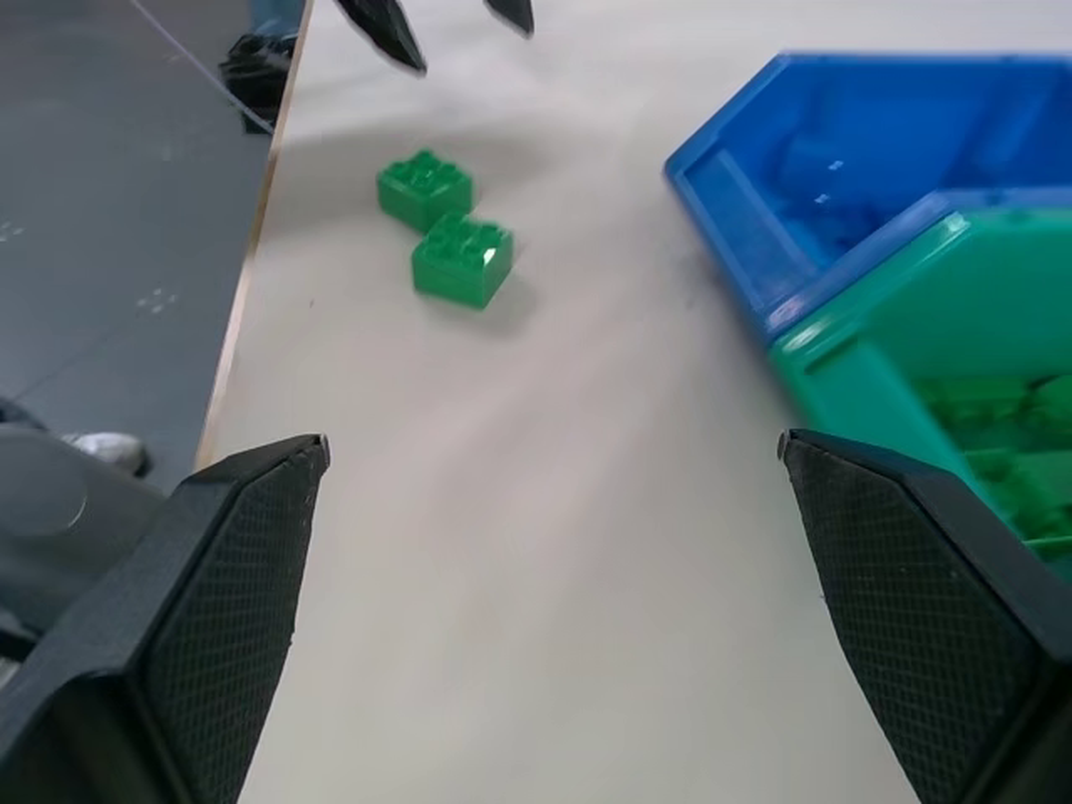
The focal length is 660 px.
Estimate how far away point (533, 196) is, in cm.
32.1
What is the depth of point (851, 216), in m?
0.288
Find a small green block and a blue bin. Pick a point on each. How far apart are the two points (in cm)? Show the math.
Small green block: pixel (422, 188), depth: about 28.6 cm
Blue bin: pixel (840, 154), depth: about 28.5 cm
Offset across the image: about 18.2 cm
Depth offset = 28.6 - 28.5 = 0.1 cm
Distance = sqrt(offset across the image^2 + depth offset^2) = sqrt(18.2^2 + 0.1^2) = 18.2 cm
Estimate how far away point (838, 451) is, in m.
0.089
